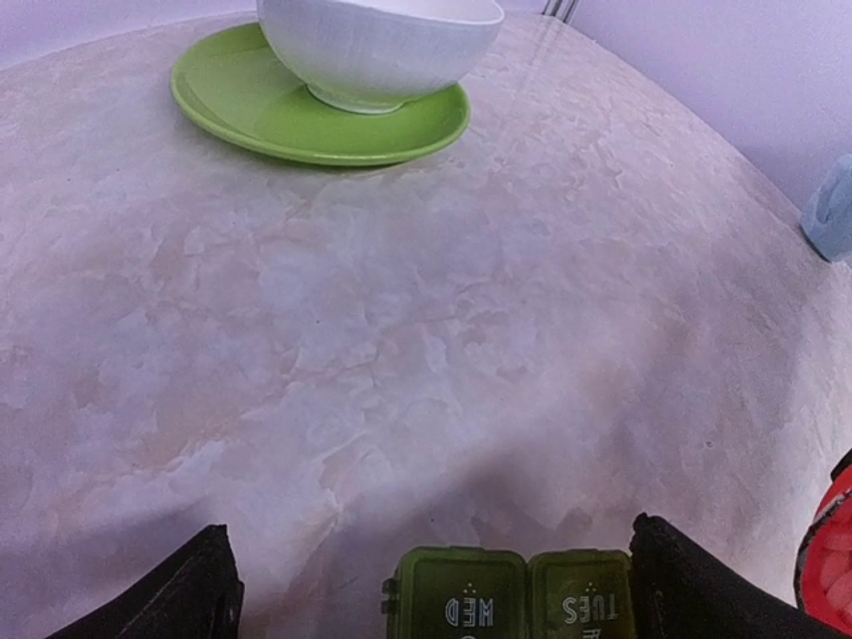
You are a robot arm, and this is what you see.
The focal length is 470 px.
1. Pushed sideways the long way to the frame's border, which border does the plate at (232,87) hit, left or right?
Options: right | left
right
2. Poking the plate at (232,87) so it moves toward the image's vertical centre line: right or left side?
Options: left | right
left
